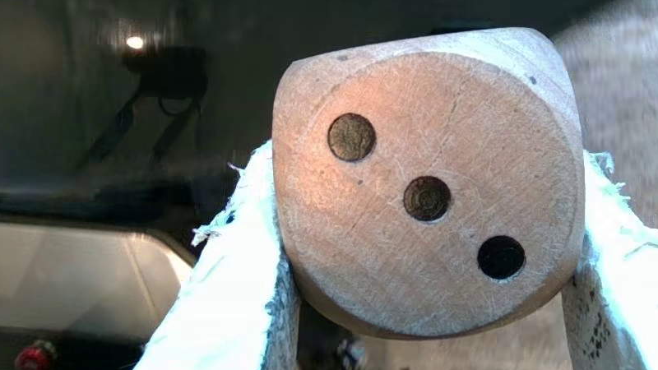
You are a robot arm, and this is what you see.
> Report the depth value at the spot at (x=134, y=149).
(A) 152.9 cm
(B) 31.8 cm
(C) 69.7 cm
(C)
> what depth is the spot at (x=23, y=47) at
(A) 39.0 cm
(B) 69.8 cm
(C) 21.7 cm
(B)
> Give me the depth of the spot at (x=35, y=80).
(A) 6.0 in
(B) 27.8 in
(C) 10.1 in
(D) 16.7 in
(B)
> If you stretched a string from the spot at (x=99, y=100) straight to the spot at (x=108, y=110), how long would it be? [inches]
0.6 in
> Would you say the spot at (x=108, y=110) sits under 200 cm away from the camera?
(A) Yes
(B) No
(A)
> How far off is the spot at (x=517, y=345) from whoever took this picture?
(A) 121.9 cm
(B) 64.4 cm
(B)
